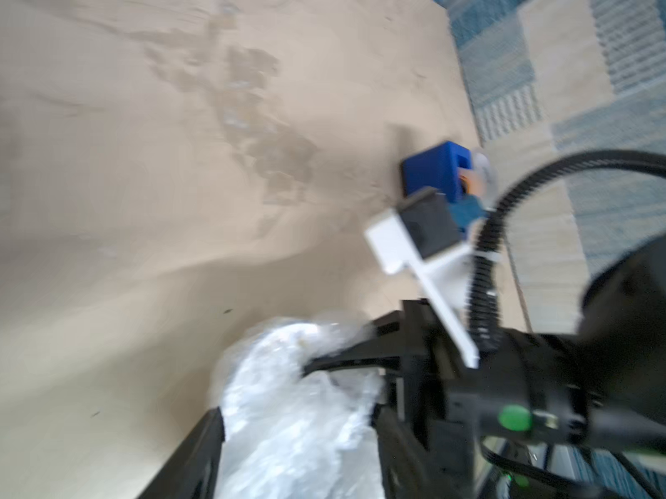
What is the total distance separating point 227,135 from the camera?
0.707ft

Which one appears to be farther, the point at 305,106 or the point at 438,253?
the point at 305,106

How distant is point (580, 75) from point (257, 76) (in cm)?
58.8

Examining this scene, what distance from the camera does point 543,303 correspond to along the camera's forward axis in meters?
0.601

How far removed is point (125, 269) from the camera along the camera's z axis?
0.165 metres

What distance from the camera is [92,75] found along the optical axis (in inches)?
6.35

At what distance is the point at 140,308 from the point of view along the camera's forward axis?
168 mm

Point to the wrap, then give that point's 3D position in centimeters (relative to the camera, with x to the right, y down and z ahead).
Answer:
(293,415), at (-2.2, 8.4, 15.2)

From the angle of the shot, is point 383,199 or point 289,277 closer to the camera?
point 289,277

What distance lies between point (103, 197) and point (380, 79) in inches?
13.09

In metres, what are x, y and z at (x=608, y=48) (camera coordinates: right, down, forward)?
(0.447, -0.308, 0.495)

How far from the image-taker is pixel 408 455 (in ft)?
0.247

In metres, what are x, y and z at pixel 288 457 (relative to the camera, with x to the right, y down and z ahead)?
(-0.024, 0.101, 0.145)

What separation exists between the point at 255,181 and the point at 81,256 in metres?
0.127

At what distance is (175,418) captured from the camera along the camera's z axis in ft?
0.574

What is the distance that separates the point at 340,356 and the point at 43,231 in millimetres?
187

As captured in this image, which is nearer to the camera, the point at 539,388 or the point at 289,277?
the point at 539,388

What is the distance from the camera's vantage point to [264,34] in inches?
9.70
